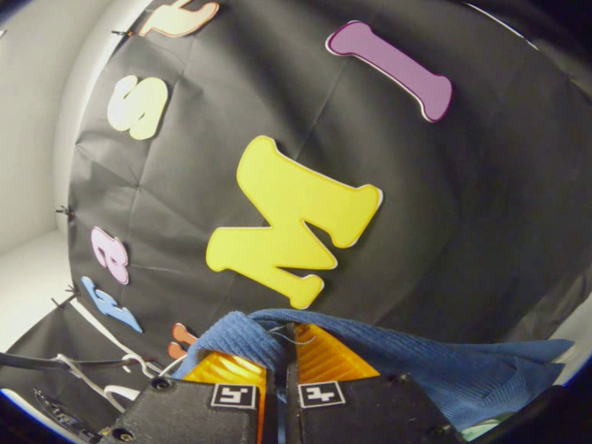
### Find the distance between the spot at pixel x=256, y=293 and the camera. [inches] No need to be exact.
About 22 in from the camera.

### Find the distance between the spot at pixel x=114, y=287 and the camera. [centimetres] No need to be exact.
The camera is 68 cm from the spot at pixel x=114, y=287.

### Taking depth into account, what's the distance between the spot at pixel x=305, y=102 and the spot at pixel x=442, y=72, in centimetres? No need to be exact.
It's about 32 cm.

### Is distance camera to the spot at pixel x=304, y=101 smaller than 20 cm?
No.

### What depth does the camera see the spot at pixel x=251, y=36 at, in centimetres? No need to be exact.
Looks like 40 cm.

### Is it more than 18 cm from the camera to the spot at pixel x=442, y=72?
Yes.

